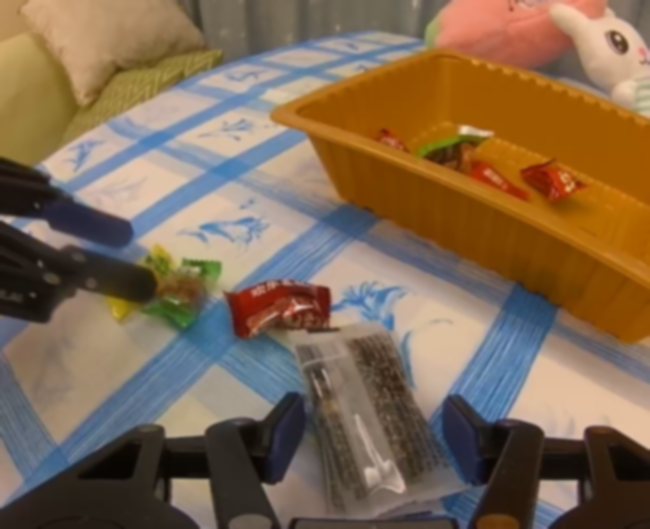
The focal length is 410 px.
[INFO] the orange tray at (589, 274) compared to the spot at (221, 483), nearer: the spot at (221, 483)
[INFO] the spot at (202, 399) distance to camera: 7 in
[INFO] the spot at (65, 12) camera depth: 32 in
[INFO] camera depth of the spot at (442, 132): 14 in
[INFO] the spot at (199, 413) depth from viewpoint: 7 in
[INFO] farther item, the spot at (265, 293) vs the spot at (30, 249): the spot at (265, 293)
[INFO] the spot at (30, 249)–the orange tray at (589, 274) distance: 9 in
